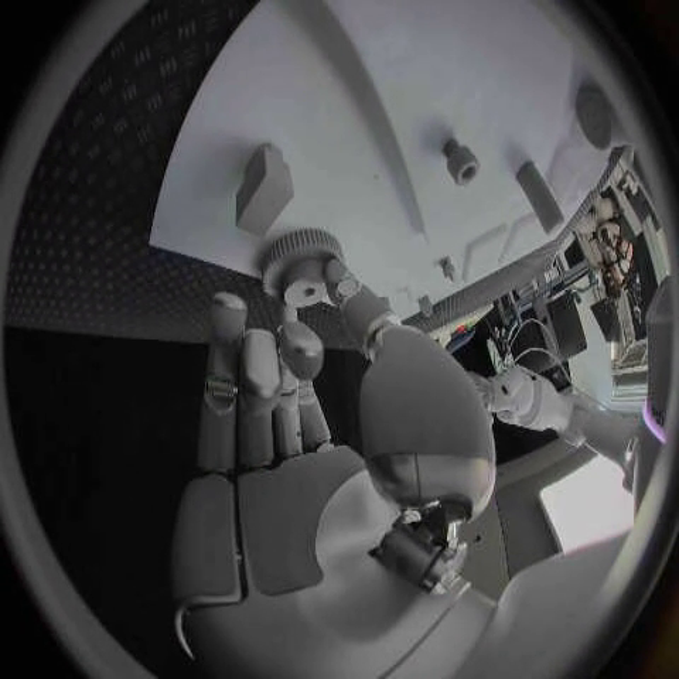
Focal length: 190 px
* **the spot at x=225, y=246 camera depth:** 10cm.
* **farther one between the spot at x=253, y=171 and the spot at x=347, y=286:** The spot at x=347, y=286.
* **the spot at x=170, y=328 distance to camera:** 14cm.
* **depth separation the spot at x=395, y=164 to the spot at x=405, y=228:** 5cm.
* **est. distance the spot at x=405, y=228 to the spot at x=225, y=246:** 12cm.
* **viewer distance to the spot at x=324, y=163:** 7cm.
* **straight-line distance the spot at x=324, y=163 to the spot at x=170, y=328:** 18cm.
